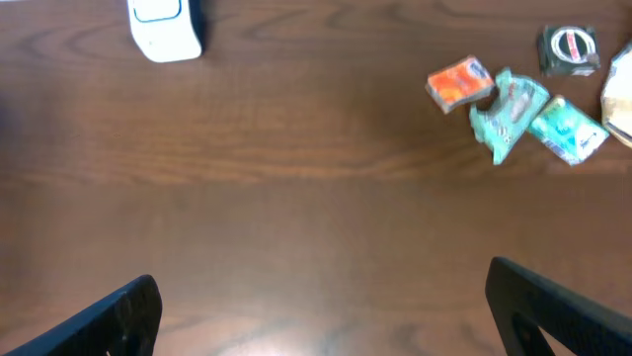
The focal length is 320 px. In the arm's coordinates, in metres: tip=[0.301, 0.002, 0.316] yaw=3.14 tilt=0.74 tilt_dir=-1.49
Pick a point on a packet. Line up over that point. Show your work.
Packet: at (499, 124)
Where the gripper would land: (333, 283)
Offset right in the picture ~ 0.215 m
Offset up in the picture ~ 0.193 m
Picture right, in the arm's axes = (cos(yaw), sin(yaw)) = (cos(3.14), sin(3.14)) = (-1.000, 0.002)
Picture up, in the arm's axes = (-sin(yaw), cos(yaw)) = (-0.002, -1.000)
Move = offset right * picture right + offset up * picture up = 0.215 * (-1.000, 0.002) + 0.193 * (-0.002, -1.000) = (-0.215, -0.193) m
Target = tip + move = (0.301, 0.002) + (-0.215, -0.193) = (0.086, -0.191) m
Length of the move = sqrt((-0.215)**2 + (-0.193)**2) = 0.289 m
Lined up already (within 0.02 m)? 0.289 >= 0.02, so no
